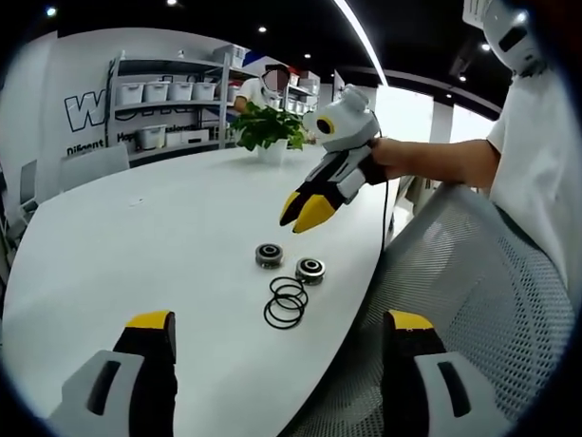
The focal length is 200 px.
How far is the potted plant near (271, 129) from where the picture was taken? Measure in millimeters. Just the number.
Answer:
857
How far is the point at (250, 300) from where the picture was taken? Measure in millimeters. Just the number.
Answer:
231
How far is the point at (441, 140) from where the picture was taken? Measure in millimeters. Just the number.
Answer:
4126
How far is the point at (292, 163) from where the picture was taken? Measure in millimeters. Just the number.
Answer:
1011
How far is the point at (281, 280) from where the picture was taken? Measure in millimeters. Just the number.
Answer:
270
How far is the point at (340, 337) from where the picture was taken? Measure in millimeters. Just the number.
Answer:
192
